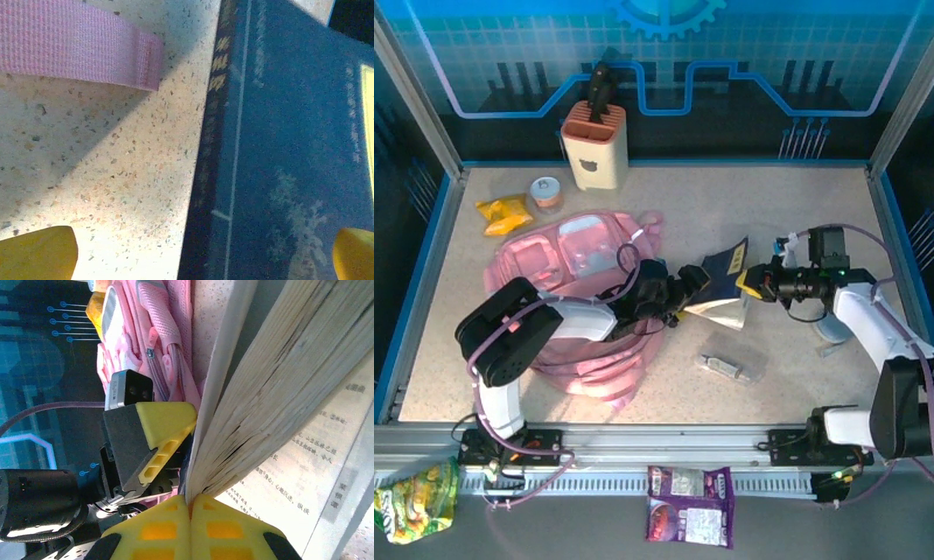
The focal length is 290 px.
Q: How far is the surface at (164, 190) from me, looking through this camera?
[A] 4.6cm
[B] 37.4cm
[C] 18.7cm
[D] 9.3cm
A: C
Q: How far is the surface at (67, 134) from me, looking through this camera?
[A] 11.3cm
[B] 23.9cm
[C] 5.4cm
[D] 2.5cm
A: A
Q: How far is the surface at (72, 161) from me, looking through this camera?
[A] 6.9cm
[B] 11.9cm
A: B
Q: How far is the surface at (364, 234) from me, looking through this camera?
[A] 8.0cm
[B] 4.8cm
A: A
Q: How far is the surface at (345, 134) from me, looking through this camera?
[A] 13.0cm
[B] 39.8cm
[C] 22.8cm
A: A
